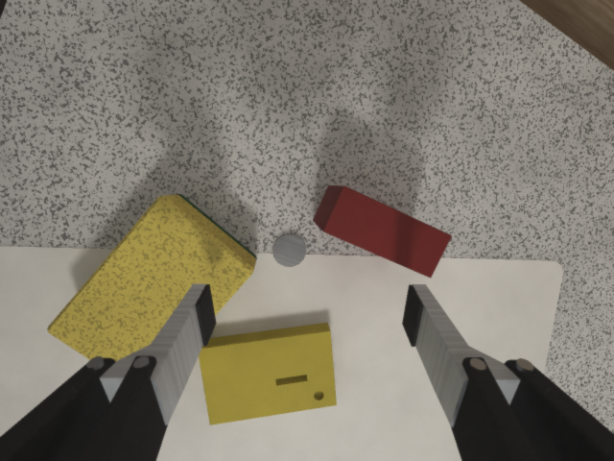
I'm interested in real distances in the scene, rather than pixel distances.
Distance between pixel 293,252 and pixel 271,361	8 centimeters
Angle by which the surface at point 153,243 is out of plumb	90°
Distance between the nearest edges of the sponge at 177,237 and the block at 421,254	5 centimeters
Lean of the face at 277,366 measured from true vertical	90°
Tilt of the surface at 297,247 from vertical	90°
